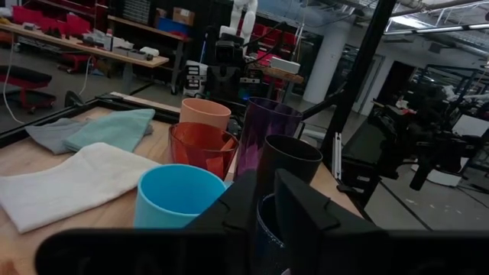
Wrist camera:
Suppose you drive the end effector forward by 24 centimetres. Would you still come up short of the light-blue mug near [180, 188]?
No.
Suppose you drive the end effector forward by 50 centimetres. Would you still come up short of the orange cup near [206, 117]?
No.
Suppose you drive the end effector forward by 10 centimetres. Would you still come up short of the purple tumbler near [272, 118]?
Yes.
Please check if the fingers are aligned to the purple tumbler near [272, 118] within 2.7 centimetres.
No.
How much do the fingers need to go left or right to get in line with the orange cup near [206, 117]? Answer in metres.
Left by 0.068 metres.
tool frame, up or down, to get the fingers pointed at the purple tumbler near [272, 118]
Down.
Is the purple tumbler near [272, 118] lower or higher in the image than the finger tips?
Higher.
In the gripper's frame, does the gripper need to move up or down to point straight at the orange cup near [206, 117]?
Down.
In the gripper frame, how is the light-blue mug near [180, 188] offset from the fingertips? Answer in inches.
Left by 3.3 inches, down by 3.6 inches, forward by 5.8 inches.
